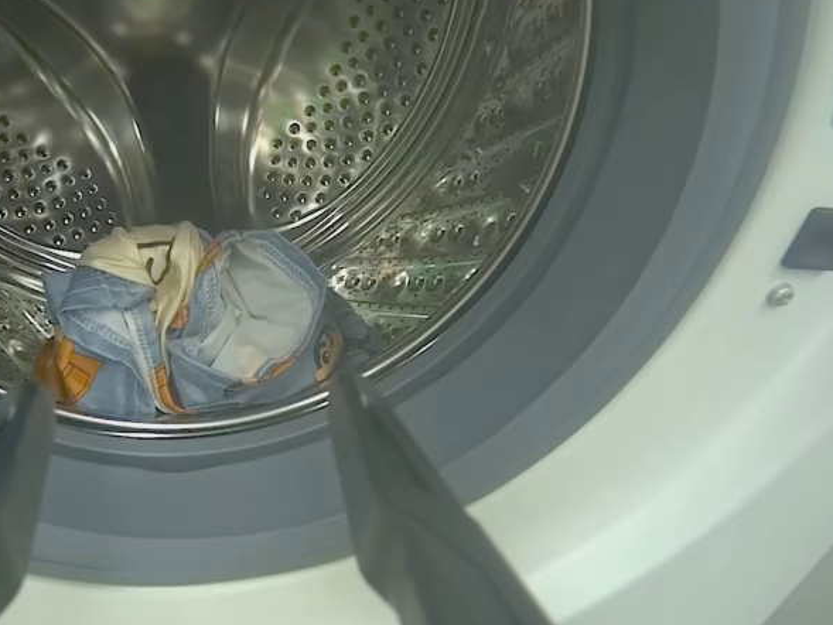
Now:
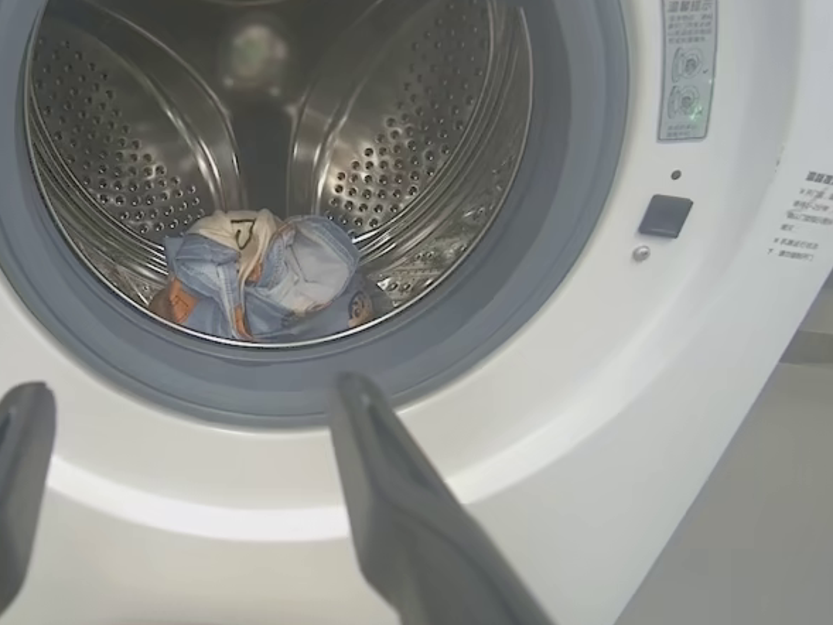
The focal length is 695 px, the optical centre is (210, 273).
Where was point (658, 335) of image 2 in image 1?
[782, 404]
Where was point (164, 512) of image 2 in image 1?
out of view
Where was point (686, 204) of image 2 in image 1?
out of view
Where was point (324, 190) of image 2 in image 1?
[257, 162]
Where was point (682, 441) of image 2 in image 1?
[793, 531]
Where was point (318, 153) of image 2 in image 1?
[247, 117]
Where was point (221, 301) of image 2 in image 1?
[134, 363]
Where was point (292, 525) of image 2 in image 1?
out of view
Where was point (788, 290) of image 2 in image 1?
out of view
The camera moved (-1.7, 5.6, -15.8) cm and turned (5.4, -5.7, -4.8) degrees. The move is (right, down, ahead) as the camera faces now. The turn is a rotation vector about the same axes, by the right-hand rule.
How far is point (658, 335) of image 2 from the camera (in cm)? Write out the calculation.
In image 1: (782, 404)
Lens distortion: too large to triangulate
Estimated depth ~ 38.3 cm
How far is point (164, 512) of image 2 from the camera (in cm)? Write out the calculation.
In image 1: out of view, so can't triangulate
Estimated depth ~ 44.4 cm
